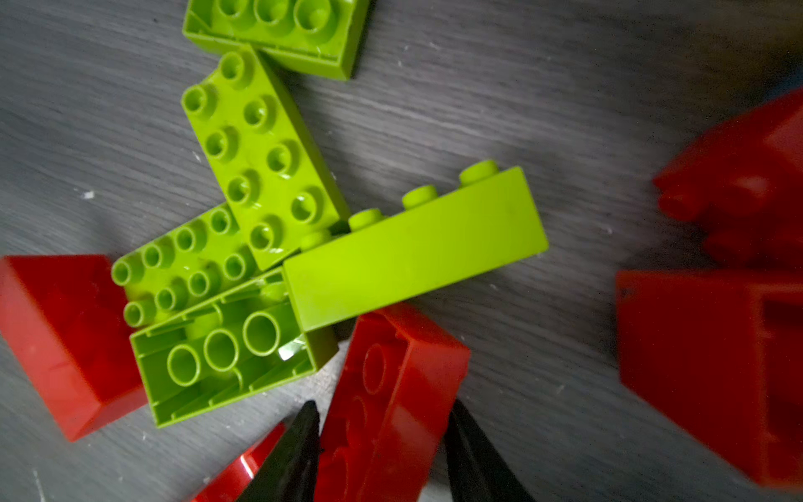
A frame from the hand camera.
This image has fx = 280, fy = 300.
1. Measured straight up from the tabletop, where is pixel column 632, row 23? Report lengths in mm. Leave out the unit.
0
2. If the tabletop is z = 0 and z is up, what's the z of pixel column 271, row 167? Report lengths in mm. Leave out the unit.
21
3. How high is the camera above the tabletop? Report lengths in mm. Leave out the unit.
99
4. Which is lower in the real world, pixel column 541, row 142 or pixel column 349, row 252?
pixel column 541, row 142
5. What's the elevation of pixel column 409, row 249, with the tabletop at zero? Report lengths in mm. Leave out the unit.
31
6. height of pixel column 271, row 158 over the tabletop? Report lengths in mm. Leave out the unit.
21
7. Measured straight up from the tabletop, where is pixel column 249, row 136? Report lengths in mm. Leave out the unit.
19
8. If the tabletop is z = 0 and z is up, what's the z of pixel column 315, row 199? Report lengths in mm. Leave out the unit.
21
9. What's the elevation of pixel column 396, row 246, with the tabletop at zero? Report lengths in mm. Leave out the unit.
31
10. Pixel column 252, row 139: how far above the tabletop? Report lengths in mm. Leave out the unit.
19
